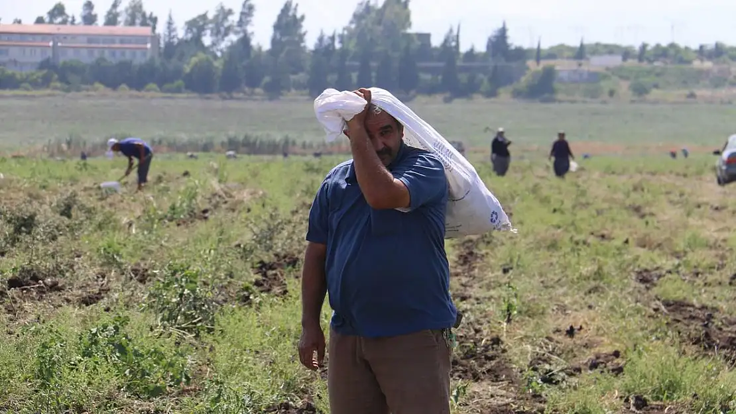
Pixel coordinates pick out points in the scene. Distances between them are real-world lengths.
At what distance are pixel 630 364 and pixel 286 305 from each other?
3.39 m

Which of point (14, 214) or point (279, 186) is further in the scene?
point (279, 186)

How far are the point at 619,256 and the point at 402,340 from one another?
600 inches

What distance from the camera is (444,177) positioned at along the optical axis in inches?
309

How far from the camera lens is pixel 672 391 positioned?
12172 millimetres

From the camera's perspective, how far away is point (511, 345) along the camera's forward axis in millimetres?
14227

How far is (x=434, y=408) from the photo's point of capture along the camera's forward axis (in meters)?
7.50

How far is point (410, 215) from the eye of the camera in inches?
301

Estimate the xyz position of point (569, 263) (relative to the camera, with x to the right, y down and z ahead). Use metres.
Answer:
(2.13, 0.60, 21.03)

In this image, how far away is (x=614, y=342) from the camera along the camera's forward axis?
14.6m

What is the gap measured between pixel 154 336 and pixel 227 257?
20.1 feet

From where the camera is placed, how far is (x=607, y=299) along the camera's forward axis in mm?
17562

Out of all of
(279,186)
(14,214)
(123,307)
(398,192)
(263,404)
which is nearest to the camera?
(398,192)

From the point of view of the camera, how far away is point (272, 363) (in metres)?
12.5

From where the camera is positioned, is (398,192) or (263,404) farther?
(263,404)

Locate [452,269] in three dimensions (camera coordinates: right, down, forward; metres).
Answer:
(0.90, 0.67, 21.31)

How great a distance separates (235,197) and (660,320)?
16185 mm

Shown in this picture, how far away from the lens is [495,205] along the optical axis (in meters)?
8.29

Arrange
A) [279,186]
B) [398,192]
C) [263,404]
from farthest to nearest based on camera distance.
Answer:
[279,186]
[263,404]
[398,192]

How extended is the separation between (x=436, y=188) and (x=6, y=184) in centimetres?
2210

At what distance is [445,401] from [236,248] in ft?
42.8

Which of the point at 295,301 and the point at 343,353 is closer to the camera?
the point at 343,353

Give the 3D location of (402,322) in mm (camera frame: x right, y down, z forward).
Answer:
(129, 436, 7535)
